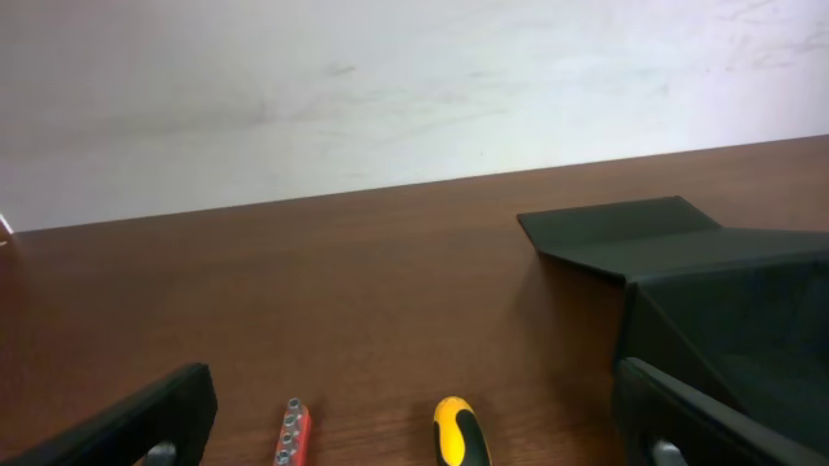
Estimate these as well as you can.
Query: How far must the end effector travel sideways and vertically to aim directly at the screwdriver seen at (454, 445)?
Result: Move the gripper 0.022 m to the right and 0.137 m down.
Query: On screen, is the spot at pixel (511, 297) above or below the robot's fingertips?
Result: The spot at pixel (511, 297) appears above the robot's fingertips in the photo.
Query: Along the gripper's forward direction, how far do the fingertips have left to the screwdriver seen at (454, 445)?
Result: About 0.087 m along the axis.
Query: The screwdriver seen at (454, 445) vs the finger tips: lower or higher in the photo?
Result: In the photo, the screwdriver seen at (454, 445) appears lower than the finger tips.
